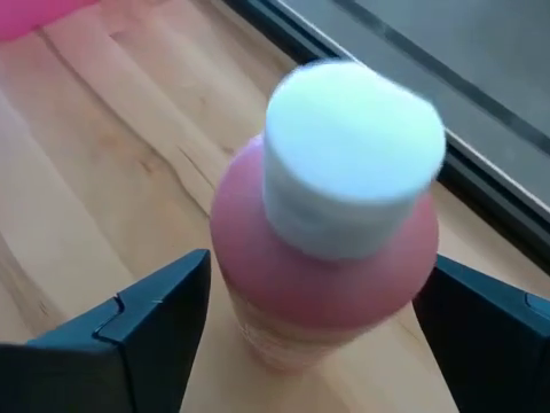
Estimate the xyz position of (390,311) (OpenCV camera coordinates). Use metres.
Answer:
(0.023, 0.020, 0.072)

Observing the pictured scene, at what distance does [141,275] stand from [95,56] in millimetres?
180

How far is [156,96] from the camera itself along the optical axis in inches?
10.48

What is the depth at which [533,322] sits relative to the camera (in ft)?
0.205

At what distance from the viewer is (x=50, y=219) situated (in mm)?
221

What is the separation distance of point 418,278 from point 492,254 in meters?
0.178

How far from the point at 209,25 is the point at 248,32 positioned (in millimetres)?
33

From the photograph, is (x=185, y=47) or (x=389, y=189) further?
(x=185, y=47)

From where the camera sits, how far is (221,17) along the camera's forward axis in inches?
12.11

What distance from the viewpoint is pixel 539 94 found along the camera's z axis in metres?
1.402

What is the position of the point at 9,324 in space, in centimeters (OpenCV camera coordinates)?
(-13.7, 6.1, 19.3)

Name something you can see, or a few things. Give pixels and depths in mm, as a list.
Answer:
- pink bottle (321, 248): 62 mm

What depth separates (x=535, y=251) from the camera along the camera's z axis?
8.50 inches

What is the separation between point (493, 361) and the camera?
71 mm

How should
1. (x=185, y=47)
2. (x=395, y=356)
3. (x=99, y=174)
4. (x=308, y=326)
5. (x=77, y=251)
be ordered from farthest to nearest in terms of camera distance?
1. (x=185, y=47)
2. (x=99, y=174)
3. (x=77, y=251)
4. (x=395, y=356)
5. (x=308, y=326)

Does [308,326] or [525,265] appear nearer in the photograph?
[308,326]

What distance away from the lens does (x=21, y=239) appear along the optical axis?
0.704ft

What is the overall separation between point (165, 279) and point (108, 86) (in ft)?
0.763
